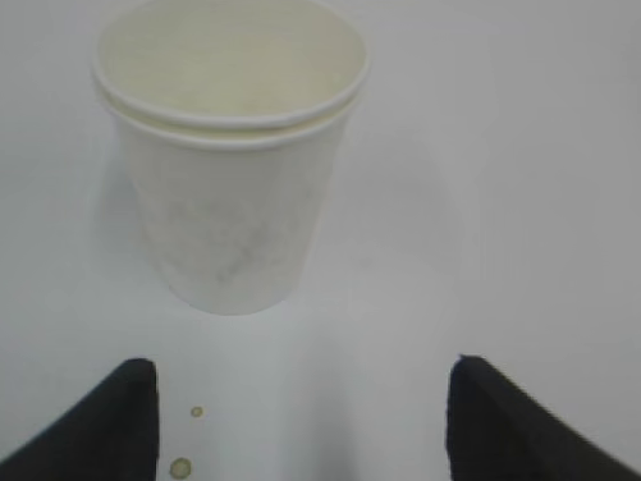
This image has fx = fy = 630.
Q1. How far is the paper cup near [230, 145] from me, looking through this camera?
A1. 15.3 centimetres

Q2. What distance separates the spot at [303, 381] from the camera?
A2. 20.2 centimetres

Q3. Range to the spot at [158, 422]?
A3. 11.8 centimetres

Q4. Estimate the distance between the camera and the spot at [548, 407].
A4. 20.5 centimetres

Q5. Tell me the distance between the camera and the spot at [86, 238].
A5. 23.3 centimetres

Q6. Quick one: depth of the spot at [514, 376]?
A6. 21.1 centimetres

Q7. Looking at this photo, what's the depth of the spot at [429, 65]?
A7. 34.2 centimetres

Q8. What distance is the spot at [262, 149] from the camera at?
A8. 15.7 centimetres

